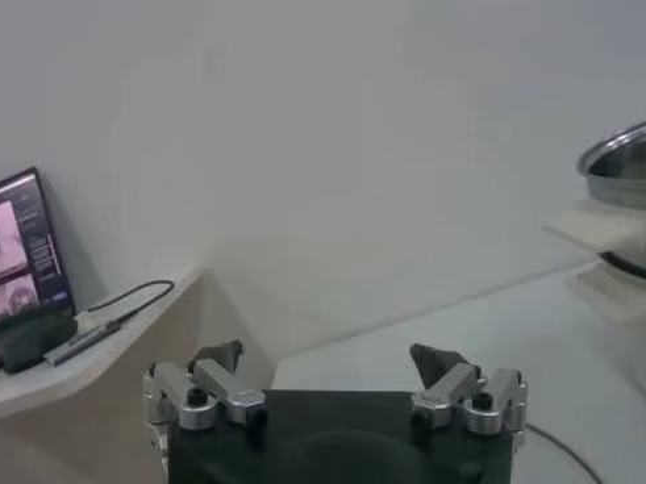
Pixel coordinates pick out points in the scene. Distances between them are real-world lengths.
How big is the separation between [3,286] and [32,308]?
0.237 feet

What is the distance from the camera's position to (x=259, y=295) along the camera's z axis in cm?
74.4

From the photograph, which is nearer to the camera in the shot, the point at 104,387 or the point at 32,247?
the point at 32,247

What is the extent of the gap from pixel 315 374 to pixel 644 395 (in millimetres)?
408

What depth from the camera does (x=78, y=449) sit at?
2.800 feet

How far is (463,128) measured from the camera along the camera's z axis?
0.66 meters

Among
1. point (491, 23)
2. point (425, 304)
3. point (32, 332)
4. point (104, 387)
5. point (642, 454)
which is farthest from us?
point (104, 387)

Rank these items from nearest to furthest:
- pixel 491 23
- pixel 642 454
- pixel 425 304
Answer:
pixel 642 454, pixel 491 23, pixel 425 304

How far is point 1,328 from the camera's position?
2.382 feet

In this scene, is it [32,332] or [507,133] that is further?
[507,133]

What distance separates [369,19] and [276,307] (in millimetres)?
473

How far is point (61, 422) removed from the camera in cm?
84.5

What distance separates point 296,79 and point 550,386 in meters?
0.53

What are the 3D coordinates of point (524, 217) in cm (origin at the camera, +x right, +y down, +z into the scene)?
(30.7, -3.7, 67.2)

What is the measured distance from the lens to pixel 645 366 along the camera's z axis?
378 millimetres

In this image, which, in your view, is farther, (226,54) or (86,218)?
(86,218)

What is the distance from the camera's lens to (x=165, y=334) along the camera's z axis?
2.558ft

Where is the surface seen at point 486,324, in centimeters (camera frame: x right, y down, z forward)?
(22.9, 11.6, 61.5)

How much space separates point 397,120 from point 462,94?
0.325 feet

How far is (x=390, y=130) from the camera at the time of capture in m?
0.67

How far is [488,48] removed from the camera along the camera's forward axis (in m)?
0.63

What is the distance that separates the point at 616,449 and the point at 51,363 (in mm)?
542

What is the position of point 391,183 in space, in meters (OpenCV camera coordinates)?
(0.106, -0.091, 0.684)
